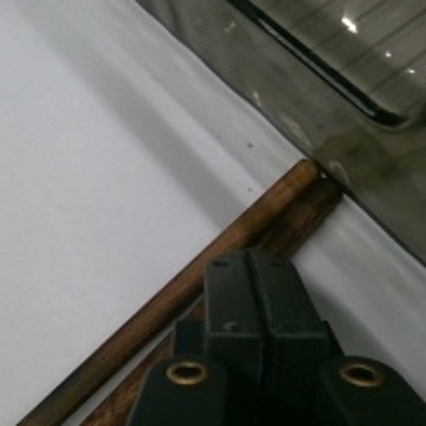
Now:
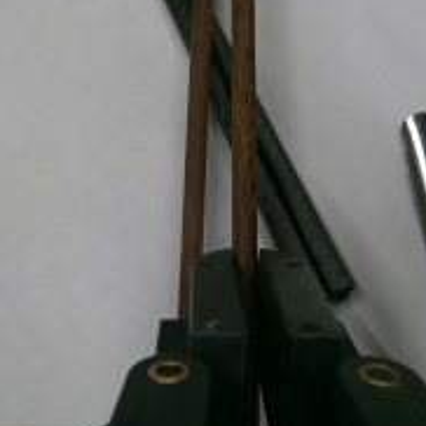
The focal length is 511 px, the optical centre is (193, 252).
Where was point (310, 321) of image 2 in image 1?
on the gripper
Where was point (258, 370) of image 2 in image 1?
on the gripper
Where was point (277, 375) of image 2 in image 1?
on the gripper
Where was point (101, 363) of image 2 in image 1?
out of view
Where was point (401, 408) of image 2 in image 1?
on the gripper
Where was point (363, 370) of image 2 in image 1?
on the gripper
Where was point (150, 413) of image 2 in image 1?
on the gripper
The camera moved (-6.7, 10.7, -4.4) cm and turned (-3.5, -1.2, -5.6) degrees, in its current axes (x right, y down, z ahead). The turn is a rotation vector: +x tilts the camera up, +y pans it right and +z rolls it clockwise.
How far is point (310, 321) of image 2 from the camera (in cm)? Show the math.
In image 1: it moves with the camera, so can't triangulate
Depth ≈ 7.2 cm
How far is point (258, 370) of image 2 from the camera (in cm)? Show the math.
In image 1: it moves with the camera, so can't triangulate
Depth ≈ 8.4 cm
